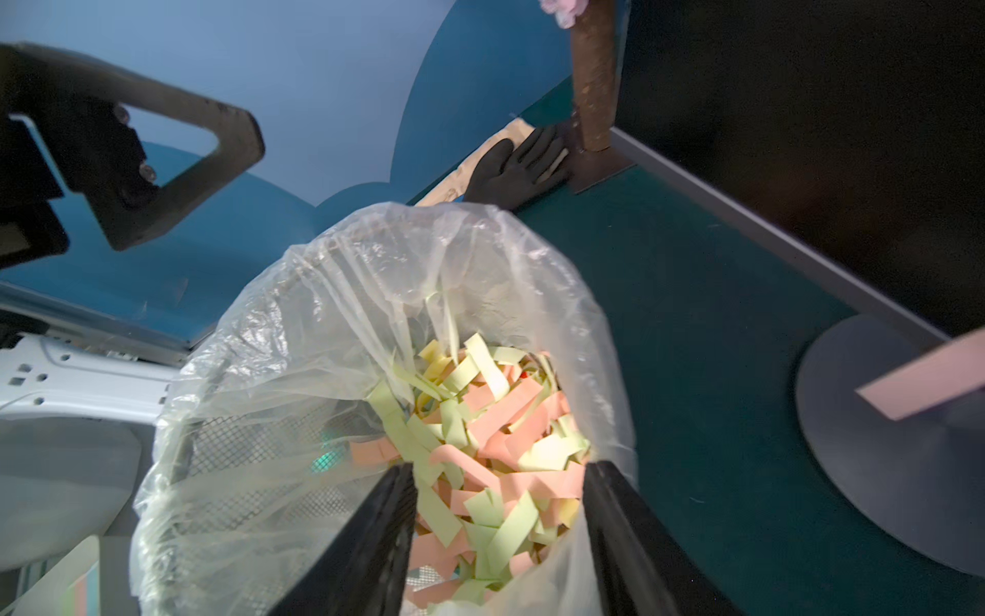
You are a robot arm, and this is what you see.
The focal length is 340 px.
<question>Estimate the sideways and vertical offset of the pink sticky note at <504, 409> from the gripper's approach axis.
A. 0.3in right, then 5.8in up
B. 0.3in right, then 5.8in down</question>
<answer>B. 0.3in right, then 5.8in down</answer>
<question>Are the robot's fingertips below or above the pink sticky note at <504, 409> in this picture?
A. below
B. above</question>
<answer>A. below</answer>
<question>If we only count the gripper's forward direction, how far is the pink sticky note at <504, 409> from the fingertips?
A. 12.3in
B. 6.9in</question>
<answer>B. 6.9in</answer>
